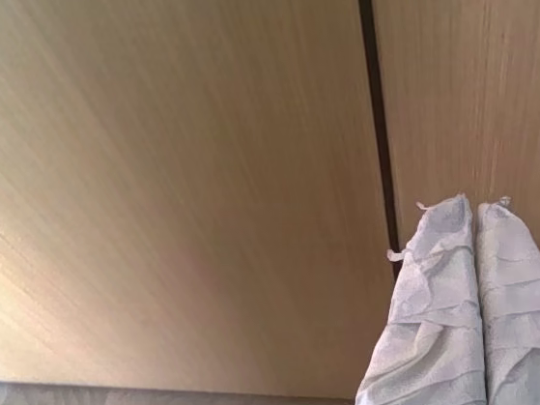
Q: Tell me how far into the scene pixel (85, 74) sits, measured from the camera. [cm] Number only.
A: 38.7
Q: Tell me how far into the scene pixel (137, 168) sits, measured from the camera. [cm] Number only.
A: 44.6
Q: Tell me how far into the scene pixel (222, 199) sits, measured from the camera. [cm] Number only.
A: 45.5
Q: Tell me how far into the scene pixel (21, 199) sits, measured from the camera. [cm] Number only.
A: 50.6
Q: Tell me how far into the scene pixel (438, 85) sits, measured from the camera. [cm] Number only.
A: 33.3
